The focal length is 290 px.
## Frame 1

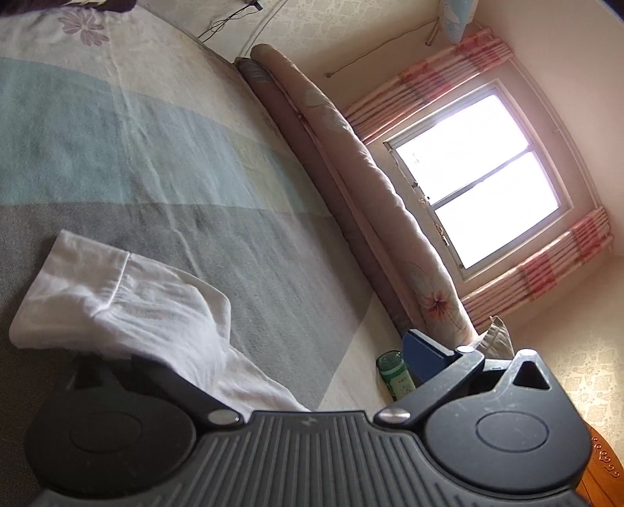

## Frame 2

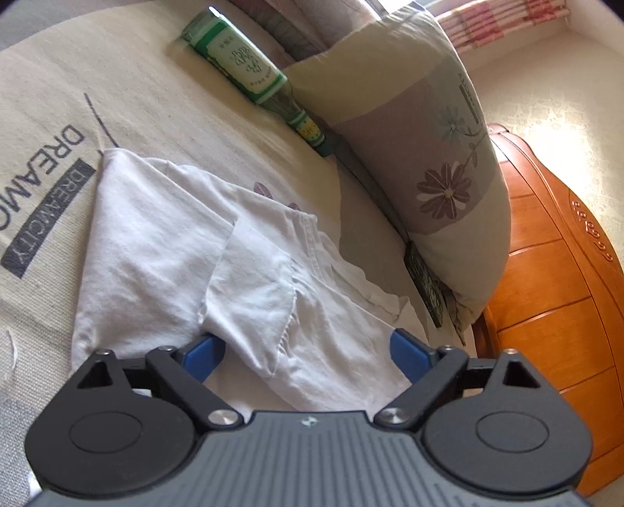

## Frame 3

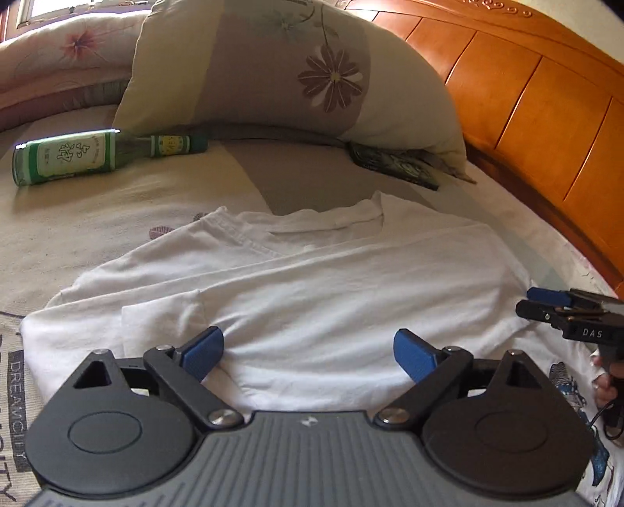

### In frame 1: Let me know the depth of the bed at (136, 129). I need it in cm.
Approximately 23.3 cm.

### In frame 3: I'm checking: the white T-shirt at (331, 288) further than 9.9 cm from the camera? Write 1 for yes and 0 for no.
1

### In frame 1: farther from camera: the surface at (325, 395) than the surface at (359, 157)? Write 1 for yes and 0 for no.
0

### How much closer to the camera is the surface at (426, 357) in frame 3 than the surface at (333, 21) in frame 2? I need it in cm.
28.8 cm.

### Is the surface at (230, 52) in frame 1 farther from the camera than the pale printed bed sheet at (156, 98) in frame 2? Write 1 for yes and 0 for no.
1

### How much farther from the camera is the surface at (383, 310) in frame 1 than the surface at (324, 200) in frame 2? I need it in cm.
45.6 cm.

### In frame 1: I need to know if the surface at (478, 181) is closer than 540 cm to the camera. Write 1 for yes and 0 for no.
1

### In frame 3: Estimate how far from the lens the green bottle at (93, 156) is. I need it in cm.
Approximately 22.8 cm.

